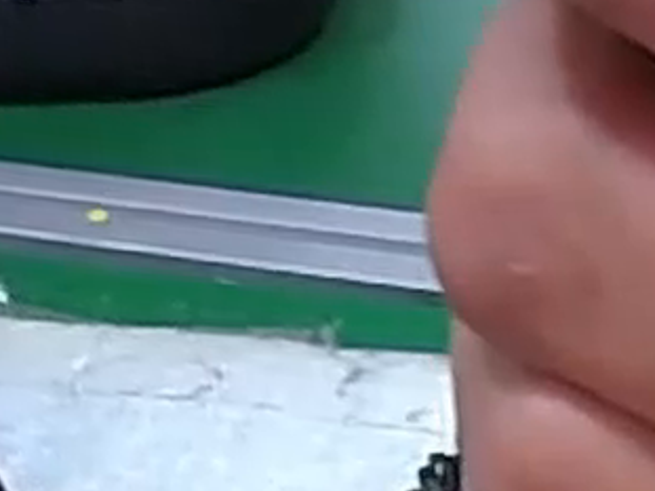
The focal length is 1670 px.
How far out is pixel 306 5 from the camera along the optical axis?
591 mm

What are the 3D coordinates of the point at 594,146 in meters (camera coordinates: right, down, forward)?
(0.017, -0.006, 0.108)

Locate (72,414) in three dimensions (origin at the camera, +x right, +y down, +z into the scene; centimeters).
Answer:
(-6.2, 4.1, 41.1)

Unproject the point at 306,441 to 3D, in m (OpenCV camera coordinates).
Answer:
(-0.005, 0.046, 0.395)

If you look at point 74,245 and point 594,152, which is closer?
point 594,152

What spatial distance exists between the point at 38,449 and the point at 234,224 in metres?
0.124

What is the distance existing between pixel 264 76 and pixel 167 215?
10.8 cm

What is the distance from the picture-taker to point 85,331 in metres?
0.442

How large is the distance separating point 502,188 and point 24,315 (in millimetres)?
367

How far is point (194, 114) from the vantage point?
1.946 feet

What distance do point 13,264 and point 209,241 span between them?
5.7 cm

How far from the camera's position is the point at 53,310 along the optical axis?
0.468 meters

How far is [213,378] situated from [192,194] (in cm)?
11.2

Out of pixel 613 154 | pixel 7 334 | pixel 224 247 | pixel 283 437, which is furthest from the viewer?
pixel 224 247

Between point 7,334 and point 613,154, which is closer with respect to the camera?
point 613,154

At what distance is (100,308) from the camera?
46.8 cm

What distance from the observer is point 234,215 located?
50.7 cm

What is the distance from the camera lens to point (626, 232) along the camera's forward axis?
10.7 centimetres

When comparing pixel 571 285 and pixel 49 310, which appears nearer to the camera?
pixel 571 285

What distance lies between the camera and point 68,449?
1.304ft

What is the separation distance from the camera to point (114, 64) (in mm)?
579

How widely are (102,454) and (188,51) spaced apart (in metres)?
0.220

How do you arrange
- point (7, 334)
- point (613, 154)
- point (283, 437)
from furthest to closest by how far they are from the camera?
point (7, 334), point (283, 437), point (613, 154)
